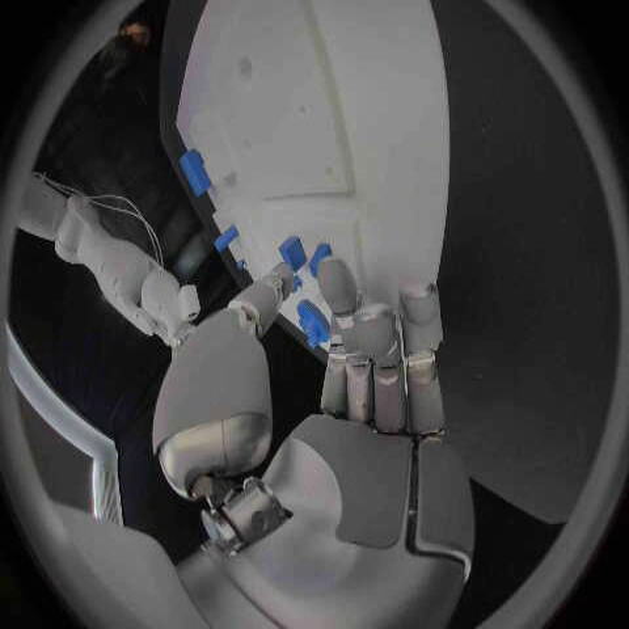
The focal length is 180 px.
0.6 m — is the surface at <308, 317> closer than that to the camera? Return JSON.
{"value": true}

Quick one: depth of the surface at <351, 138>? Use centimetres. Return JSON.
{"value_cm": 7.7}

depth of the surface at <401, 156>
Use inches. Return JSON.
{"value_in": 2.7}

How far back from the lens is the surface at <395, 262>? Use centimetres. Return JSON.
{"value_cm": 10.9}

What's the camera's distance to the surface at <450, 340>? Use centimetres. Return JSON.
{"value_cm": 11.4}

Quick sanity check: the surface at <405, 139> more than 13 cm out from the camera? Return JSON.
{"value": false}

